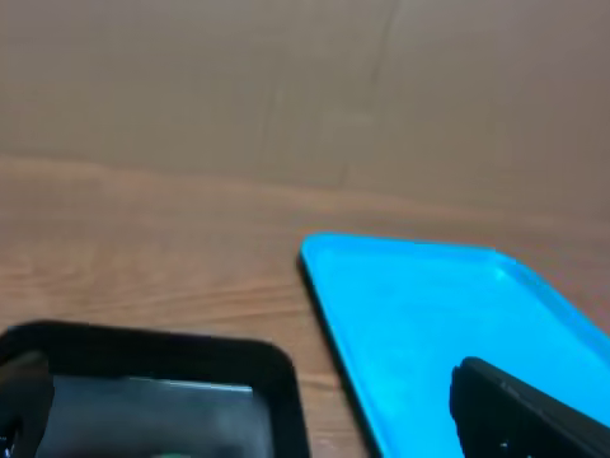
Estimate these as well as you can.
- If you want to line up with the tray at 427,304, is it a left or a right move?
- right
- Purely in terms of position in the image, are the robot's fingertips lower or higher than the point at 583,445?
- higher
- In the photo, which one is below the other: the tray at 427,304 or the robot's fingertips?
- the robot's fingertips
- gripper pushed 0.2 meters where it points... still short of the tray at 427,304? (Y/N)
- Y
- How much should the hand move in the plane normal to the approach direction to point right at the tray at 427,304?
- 0.182 meters right, 0.186 meters down
